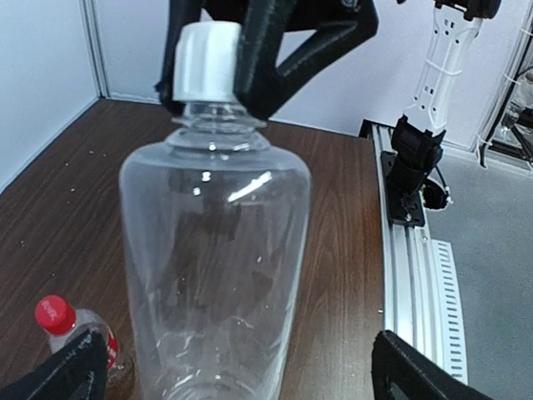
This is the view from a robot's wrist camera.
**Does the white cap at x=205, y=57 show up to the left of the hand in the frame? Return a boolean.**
true

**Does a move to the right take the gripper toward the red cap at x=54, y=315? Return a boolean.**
false

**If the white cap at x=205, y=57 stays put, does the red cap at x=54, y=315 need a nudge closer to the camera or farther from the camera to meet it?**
closer

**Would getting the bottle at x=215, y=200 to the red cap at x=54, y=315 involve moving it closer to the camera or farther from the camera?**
farther

